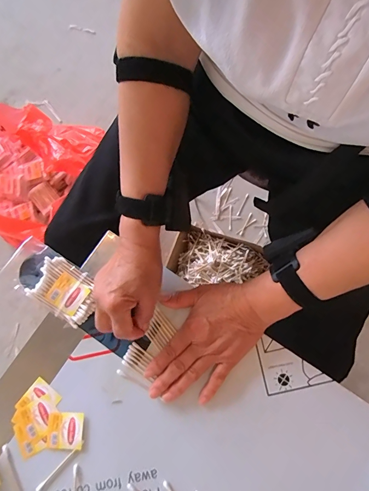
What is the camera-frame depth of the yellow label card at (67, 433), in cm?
38.5
